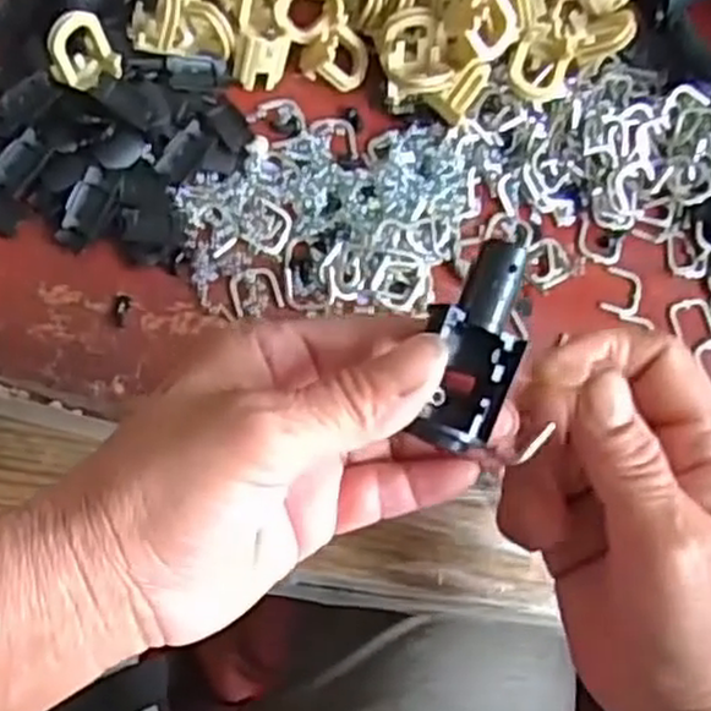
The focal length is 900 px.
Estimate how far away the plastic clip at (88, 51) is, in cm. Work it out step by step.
Edges: (84, 10), (84, 92)
Real size ≈ 2.9 cm
Size in the image = 92 - 10 = 82 px
Depth = focal length * real size / size in the image = 900 * 2.9 / 82 = 31.8 cm
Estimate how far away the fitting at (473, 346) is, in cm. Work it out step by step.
Edges: (495, 238), (454, 454)
Real size ≈ 5.7 cm
Size in the image = sqrt((495 - 454)^2 + (454 - 238)^2) = 220 px
Depth = focal length * real size / size in the image = 900 * 5.7 / 220 = 23.3 cm
